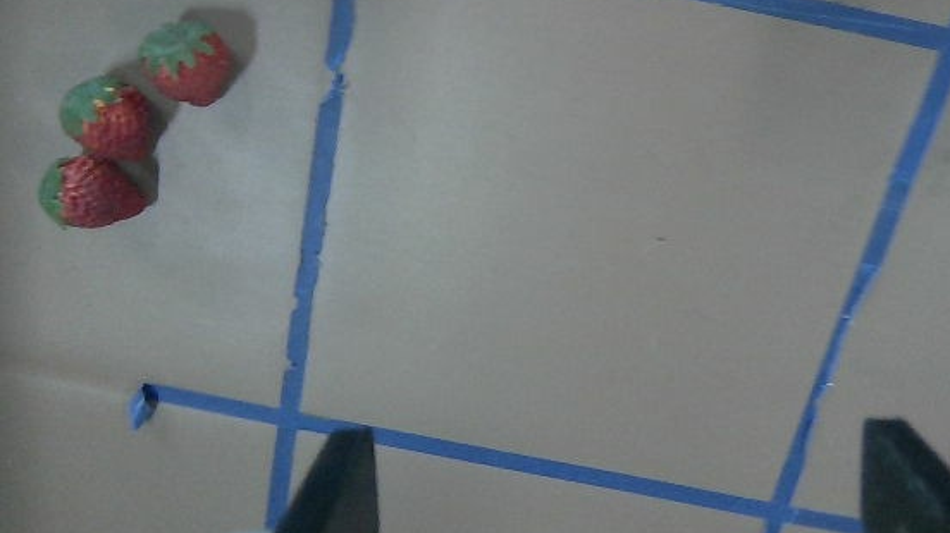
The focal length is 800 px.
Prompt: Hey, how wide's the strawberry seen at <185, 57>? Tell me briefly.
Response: About 29mm, judging by the image.

